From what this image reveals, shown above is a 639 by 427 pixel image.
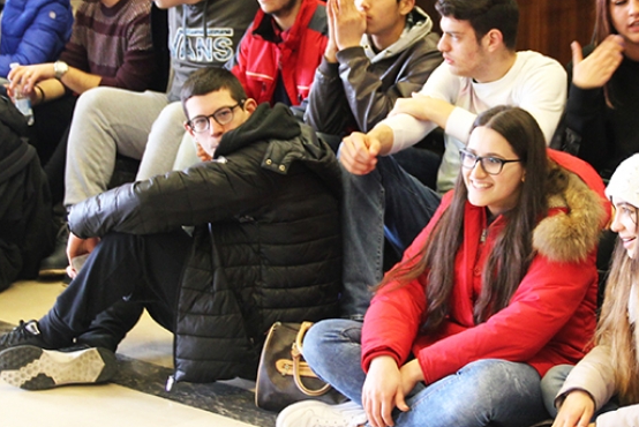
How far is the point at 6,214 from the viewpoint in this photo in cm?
408

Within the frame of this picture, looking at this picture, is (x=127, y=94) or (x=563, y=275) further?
(x=127, y=94)

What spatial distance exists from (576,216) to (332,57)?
3.34 feet

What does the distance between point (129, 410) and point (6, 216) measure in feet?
3.56

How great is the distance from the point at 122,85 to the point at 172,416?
1597 millimetres

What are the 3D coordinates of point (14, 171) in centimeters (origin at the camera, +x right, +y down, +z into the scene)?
(-86, -12, 403)

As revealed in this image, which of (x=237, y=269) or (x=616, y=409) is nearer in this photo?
(x=616, y=409)

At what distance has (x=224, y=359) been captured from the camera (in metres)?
3.26

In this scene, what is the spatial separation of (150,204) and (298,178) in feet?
1.18

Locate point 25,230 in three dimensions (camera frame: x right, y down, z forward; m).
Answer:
(-0.86, 0.05, 4.17)

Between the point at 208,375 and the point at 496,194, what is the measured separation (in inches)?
33.9

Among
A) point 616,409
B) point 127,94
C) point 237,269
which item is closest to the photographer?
point 616,409

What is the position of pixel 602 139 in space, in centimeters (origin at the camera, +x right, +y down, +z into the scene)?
(71, -19, 348)

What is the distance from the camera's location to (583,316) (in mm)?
2908

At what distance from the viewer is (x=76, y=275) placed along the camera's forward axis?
3404mm

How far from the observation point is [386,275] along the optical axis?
302 cm

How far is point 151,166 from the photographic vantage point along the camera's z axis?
3.92m

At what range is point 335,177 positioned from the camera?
3.39m

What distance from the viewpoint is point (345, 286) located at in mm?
3390

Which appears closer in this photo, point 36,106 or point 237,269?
point 237,269

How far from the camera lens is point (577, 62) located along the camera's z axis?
11.3ft

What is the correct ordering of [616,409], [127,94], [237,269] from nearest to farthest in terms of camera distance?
[616,409], [237,269], [127,94]

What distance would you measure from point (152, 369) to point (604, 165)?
1.23m
